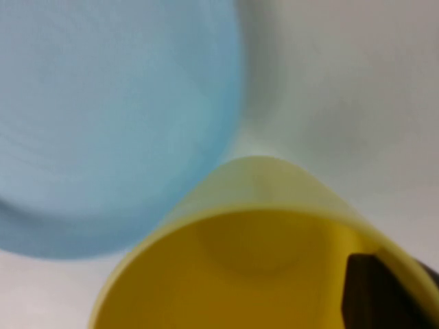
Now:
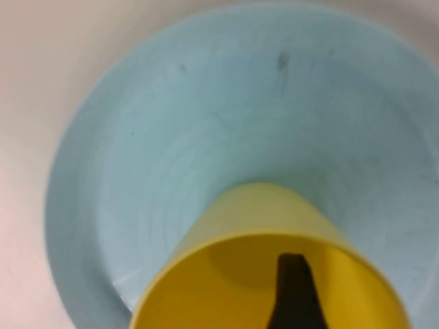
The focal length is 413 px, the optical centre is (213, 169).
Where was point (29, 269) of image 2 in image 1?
out of view
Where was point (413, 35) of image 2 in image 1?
out of view
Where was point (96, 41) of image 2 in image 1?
out of view
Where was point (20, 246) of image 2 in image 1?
out of view
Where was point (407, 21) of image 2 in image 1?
out of view
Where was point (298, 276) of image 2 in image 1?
on the gripper
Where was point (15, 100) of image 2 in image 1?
out of view
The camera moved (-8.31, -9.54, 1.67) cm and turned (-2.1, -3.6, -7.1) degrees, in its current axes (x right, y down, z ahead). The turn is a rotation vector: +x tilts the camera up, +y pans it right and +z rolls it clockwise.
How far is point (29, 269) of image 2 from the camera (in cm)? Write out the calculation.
Match in image 1: out of view, so can't triangulate
Estimated depth ≈ 24.4 cm
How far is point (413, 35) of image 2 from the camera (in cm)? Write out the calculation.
Match in image 1: out of view, so can't triangulate
Estimated depth ≈ 19.0 cm
